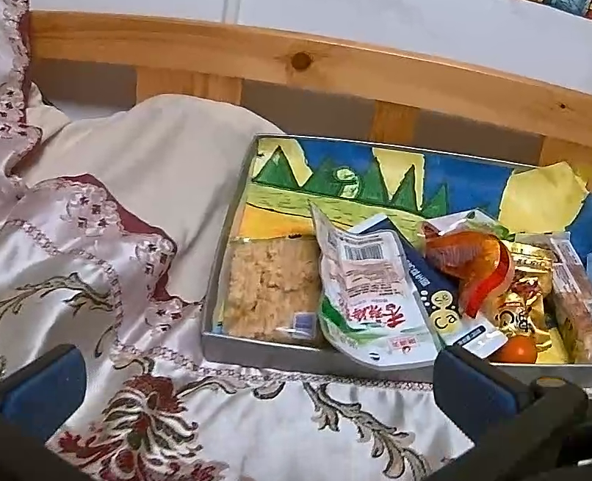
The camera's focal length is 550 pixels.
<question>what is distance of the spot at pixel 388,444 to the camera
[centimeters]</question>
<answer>32.3 centimeters</answer>
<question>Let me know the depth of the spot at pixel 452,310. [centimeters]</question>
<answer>39.7 centimeters</answer>
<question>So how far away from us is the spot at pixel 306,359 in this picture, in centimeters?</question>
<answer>36.4 centimeters</answer>
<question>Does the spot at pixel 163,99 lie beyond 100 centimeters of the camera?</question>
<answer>no</answer>
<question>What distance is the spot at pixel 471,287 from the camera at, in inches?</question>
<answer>15.3 inches</answer>
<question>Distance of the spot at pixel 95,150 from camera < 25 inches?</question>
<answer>yes</answer>
